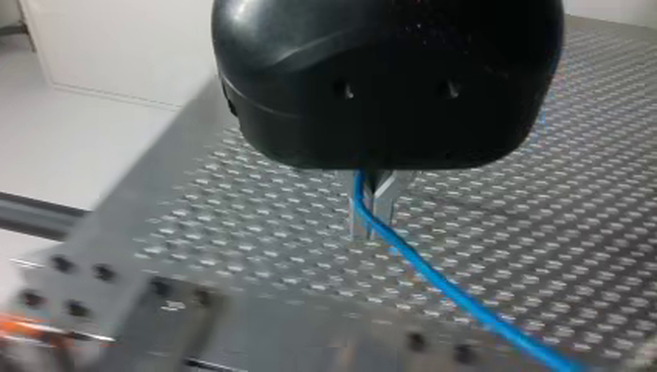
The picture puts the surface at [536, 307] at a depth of thirty-three centimetres.
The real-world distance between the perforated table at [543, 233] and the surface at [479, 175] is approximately eight centimetres.
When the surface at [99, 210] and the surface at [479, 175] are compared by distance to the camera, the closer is the surface at [99, 210].
